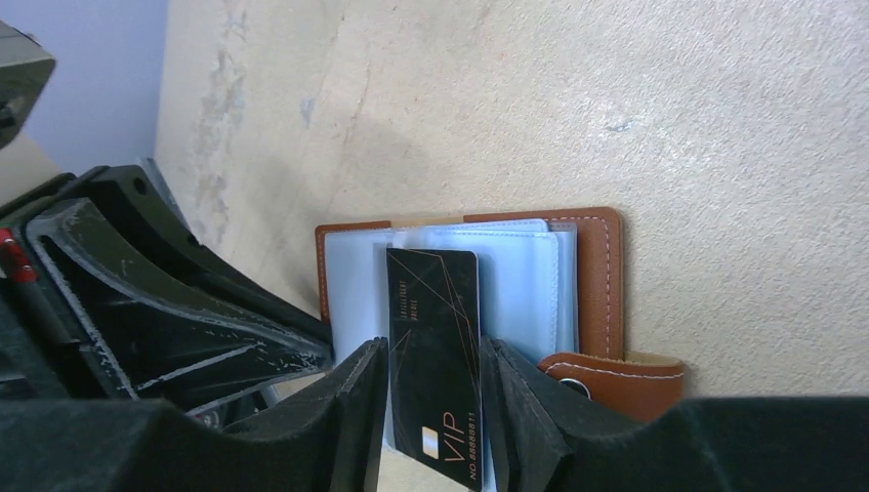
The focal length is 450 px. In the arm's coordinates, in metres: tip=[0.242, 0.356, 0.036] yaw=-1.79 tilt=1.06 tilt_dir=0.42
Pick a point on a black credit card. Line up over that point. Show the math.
Black credit card: at (432, 276)
Spot straight below the gripper: (457, 327)
Error right in the picture ≈ -0.013 m
Error up in the picture ≈ 0.018 m
Picture right, in the arm's axes = (cos(yaw), sin(yaw)) = (cos(-1.79), sin(-1.79)) = (-0.217, -0.976)
Picture up, in the arm's axes = (-sin(yaw), cos(yaw)) = (0.976, -0.217)
Move = error right · picture right + error up · picture up = -0.013 · (-0.217, -0.976) + 0.018 · (0.976, -0.217) = (0.020, 0.009) m
Goal = tip + move = (0.242, 0.356) + (0.020, 0.009) = (0.262, 0.365) m
Distance to move = √(0.020² + 0.009²) = 0.022 m
Lined up to begin with (within 0.02 m)? 0.022 ≥ 0.02, so no
